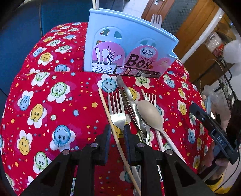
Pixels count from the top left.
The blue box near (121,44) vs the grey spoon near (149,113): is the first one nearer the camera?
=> Yes.
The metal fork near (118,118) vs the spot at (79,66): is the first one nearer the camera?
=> Yes.
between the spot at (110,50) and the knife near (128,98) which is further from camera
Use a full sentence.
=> Of the spot at (110,50) and the knife near (128,98), the more remote from the camera is the knife near (128,98).
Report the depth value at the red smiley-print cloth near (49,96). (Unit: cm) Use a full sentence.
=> In this image, the depth of the red smiley-print cloth near (49,96) is roughly 12.0 cm.
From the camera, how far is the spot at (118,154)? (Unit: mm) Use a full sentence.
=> From where the picture was taken, the spot at (118,154) is about 114 mm away.
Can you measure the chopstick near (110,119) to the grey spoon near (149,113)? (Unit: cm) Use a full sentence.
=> The distance separating the chopstick near (110,119) and the grey spoon near (149,113) is roughly 6.0 cm.
